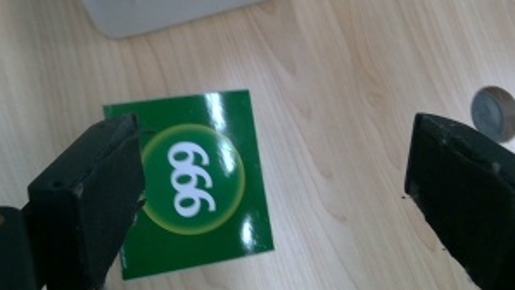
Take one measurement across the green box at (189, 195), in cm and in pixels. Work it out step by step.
Real size ≈ 8.3 cm
Opposite edges: (178, 97), (198, 265)
Apparent size = √((198 − 178)² + (265 − 97)²) = 169 px
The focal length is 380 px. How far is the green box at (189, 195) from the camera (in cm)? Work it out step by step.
Depth = focal length × real size / apparent size = 380 × 8.3 / 169 = 18.7 cm
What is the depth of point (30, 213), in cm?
6.6
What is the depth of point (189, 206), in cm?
18.4
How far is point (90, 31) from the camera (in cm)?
26.3
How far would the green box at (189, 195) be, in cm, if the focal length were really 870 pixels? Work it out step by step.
Depth = focal length × real size / apparent size = 870 × 8.3 / 169 = 42.7 cm
